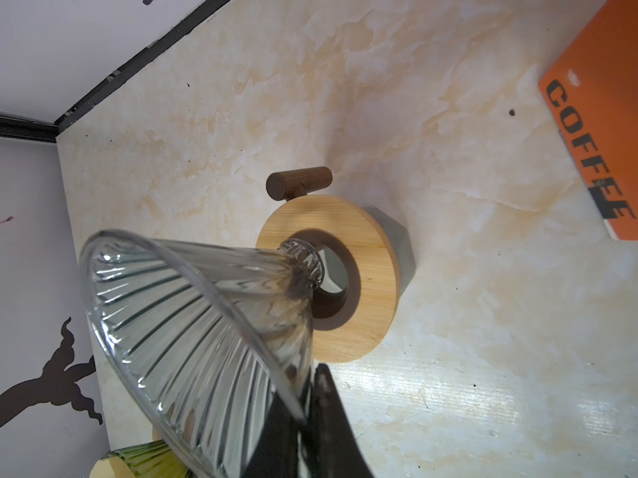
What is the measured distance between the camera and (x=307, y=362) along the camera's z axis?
89 mm

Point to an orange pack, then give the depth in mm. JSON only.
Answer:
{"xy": [616, 124], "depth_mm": 140}

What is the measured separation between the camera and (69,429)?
0.598 metres

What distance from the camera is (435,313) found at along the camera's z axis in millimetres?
244

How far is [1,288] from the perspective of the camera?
51.1 centimetres

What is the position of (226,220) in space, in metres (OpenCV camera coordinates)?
(-0.123, -0.023, 0.346)

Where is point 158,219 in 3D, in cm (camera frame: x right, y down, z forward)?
(-25.6, -3.0, 41.3)

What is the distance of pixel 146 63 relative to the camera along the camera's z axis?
383 millimetres

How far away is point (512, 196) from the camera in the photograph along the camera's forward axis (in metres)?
0.207

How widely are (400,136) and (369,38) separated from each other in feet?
0.289

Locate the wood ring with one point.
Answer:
[368,290]

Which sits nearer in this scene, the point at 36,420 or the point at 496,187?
the point at 496,187

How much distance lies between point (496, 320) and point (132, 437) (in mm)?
689

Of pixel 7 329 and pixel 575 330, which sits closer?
pixel 575 330

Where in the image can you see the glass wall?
(190,331)

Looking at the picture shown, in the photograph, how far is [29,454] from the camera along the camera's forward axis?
1.768ft

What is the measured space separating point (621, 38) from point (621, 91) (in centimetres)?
2.3

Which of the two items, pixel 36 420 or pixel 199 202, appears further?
pixel 36 420

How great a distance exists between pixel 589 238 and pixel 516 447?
16.4 centimetres

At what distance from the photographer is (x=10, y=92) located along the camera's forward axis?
45.1 centimetres
